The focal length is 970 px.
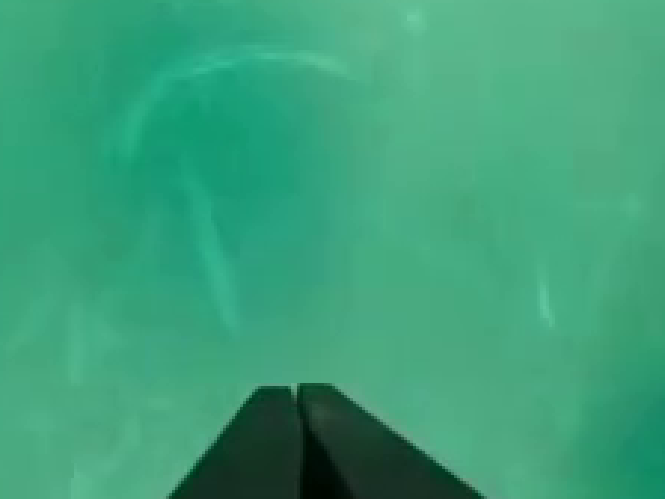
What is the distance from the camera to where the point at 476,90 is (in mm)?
141

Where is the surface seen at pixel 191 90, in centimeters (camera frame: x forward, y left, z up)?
(13.4, 2.0, 2.2)

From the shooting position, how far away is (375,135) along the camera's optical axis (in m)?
0.140

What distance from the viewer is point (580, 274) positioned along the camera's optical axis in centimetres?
15.0

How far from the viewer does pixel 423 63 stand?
13.8 centimetres

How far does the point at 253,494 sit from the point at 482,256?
78mm

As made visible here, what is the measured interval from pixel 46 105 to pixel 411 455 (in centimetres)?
7.5

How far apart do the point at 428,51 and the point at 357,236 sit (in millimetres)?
28

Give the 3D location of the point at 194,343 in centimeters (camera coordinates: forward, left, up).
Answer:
(14.3, 2.1, -1.4)

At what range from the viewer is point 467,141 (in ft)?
0.467

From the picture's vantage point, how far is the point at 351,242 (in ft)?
0.470

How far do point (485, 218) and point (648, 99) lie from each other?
28 mm

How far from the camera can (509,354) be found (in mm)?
152

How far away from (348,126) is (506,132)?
0.023 meters

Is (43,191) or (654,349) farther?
(654,349)

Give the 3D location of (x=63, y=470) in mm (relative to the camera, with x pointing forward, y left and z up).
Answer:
(145, 42, -34)

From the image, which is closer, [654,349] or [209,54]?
[209,54]

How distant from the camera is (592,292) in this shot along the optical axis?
0.151 metres

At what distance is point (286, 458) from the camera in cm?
8.4

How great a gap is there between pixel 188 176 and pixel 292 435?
57 millimetres
